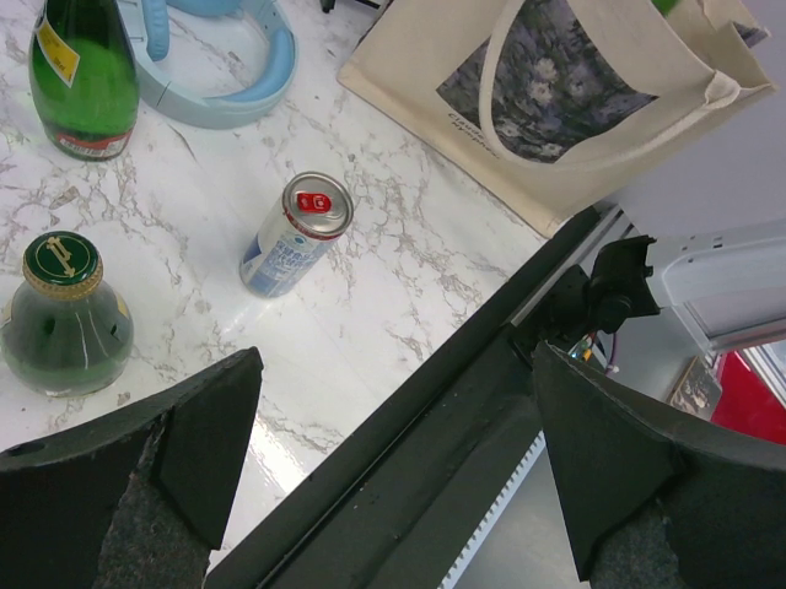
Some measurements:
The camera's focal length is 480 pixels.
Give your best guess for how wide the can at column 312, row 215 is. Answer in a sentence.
The breadth of the can at column 312, row 215 is about 4.7 centimeters.
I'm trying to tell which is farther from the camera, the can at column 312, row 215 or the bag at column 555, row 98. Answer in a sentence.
Between the can at column 312, row 215 and the bag at column 555, row 98, the more distant from the lens is the bag.
